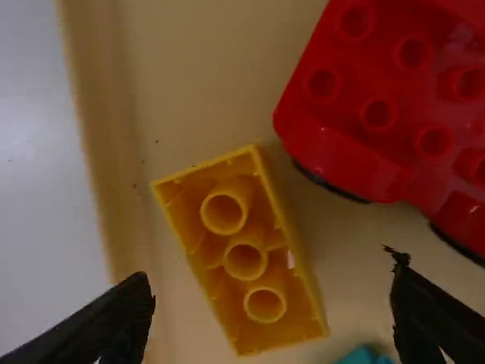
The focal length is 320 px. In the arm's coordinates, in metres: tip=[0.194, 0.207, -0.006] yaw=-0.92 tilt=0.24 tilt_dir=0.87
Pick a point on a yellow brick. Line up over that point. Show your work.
Yellow brick: at (297, 278)
Where the gripper would land: (272, 280)
Gap right in the picture ≈ 0.007 m
Gap up in the picture ≈ -0.002 m
Picture right, in the arm's axes = (cos(yaw), sin(yaw)) = (cos(-0.92), sin(-0.92)) = (0.606, -0.796)
Picture up, in the arm's axes = (-sin(yaw), cos(yaw)) = (0.796, 0.606)
Move = gap right · picture right + gap up · picture up = 0.007 · (0.606, -0.796) + (-0.002) · (0.796, 0.606) = (0.003, -0.007) m
New position = tip + move = (0.194, 0.207) + (0.003, -0.007) = (0.197, 0.200) m
Distance to move = √(0.003² + (-0.007)²) = 0.008 m
Lined up before moving (within 0.02 m)? 0.008 < 0.02, so yes
